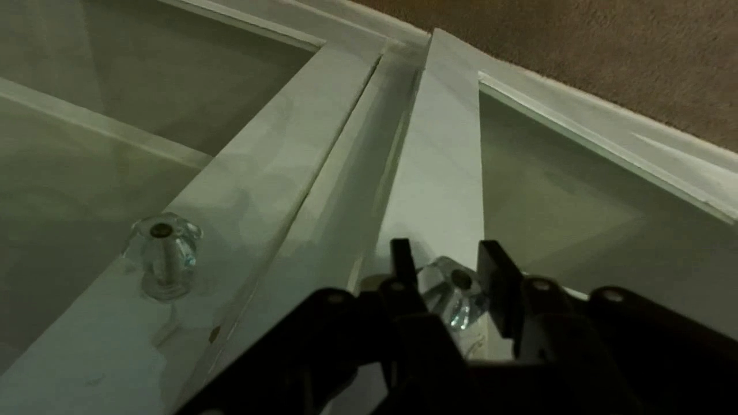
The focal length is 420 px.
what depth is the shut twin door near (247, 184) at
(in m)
0.257 meters or so.

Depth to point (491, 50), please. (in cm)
60.8 centimeters.

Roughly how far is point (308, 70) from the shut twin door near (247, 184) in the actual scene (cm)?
Somewhere around 18.8 centimeters.

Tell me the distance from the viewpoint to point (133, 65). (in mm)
That's 615 millimeters.

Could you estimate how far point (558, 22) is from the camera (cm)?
About 57.1 centimeters from the camera.

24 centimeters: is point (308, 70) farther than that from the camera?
Yes

